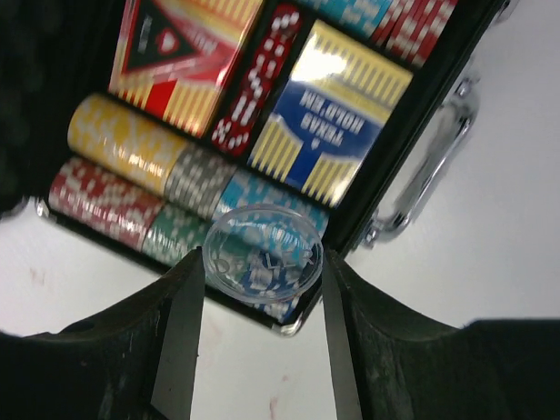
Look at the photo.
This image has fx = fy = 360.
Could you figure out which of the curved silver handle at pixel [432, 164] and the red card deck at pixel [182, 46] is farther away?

curved silver handle

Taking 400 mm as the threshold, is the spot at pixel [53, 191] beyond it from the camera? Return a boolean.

False

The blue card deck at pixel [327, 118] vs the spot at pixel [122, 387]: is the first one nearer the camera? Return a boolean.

False

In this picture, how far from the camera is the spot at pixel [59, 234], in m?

0.286

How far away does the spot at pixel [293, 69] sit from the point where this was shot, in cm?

21.0

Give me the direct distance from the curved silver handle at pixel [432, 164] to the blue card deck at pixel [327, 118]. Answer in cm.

8.5

